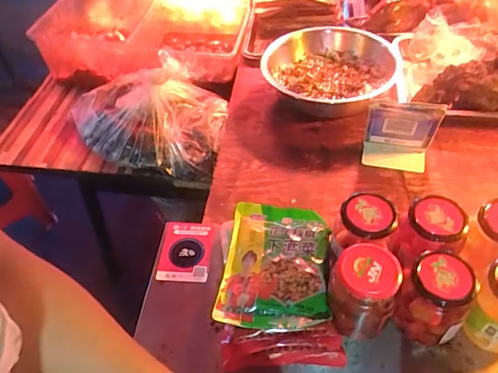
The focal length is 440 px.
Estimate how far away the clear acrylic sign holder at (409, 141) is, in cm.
77.3
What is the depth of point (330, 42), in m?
0.961
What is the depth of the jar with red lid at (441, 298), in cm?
53.4
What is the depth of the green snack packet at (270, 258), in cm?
60.2
